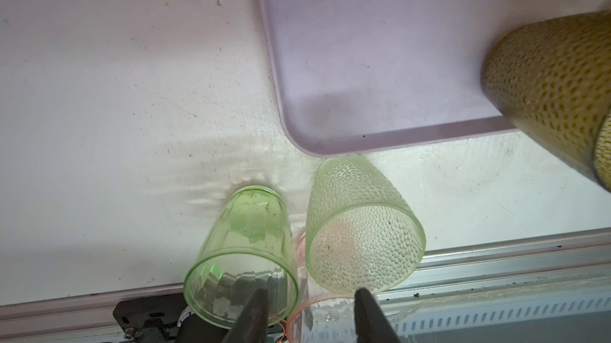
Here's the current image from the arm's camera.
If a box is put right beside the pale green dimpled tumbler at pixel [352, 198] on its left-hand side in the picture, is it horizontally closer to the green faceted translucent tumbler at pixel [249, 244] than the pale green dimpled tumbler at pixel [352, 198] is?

Yes.

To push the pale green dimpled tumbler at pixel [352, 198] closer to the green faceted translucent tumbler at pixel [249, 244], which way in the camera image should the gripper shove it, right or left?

Left.

